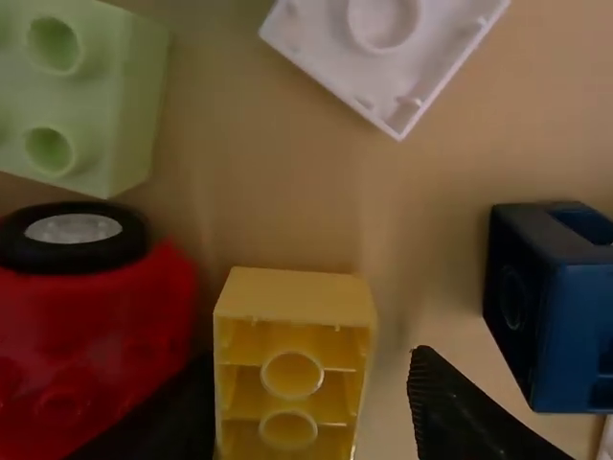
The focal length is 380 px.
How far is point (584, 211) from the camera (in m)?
0.08
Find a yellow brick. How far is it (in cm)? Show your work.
Location: (291, 373)
Edge pixels: (215, 363), (371, 363)
Span in the image = 371 - 215 = 156 px
Real span: about 3.1 cm
Distance = focal length * real span / span in the image = 380 * 3.1 / 156 = 7.6 cm
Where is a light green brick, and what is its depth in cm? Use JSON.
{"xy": [86, 96], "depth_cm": 6.0}
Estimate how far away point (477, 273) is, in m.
0.09
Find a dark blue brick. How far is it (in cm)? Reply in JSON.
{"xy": [552, 308], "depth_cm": 6.3}
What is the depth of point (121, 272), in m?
0.07
